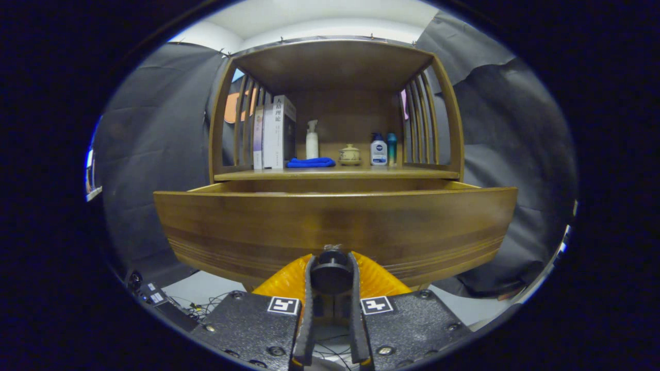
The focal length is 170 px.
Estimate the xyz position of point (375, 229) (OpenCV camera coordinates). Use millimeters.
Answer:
(36, 41, 139)

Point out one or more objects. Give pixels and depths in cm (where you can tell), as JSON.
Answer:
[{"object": "countertop", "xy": [335, 174], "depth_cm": 28.7}, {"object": "folded blue cloth", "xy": [311, 162], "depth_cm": 48.5}, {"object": "white spray bottle", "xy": [312, 140], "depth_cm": 56.3}, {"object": "teal bottle", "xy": [392, 148], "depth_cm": 58.8}, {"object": "pale floor", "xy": [205, 288]}, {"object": "drawer", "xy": [335, 224], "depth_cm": 13.9}]

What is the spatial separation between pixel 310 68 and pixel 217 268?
0.600 metres

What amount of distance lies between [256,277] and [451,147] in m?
0.435

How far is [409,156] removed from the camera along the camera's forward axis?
21.51 inches

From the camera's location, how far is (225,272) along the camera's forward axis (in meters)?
0.150

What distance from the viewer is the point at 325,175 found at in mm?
290

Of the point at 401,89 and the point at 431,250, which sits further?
the point at 401,89

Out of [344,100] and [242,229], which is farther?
[344,100]

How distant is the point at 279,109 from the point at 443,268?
1.858 ft

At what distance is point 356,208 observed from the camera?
0.136 m

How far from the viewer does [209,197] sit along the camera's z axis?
0.138 metres

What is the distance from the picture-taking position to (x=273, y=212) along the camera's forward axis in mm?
138

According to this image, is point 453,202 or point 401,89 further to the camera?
point 401,89

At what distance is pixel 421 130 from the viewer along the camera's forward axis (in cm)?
43.0

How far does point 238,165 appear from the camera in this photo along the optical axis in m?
0.401

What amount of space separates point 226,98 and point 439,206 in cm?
48.7

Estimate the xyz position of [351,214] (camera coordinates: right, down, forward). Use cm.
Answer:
(1.4, 2.5, 13.7)
